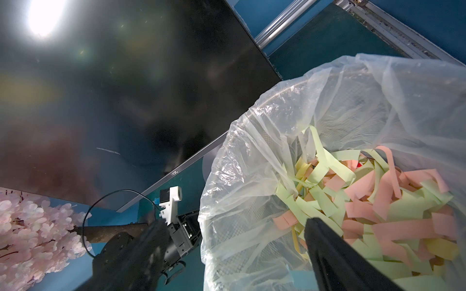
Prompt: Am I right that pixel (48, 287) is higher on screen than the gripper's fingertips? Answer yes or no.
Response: no

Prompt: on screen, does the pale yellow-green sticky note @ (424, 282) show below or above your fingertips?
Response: below

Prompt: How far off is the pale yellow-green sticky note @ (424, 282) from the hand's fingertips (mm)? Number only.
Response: 209

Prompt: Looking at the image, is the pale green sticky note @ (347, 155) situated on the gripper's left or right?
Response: right

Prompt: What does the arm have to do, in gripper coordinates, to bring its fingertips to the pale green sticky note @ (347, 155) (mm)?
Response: right: 184; down: 54; forward: 165

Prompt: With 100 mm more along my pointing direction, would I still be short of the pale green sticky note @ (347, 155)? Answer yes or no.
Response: yes

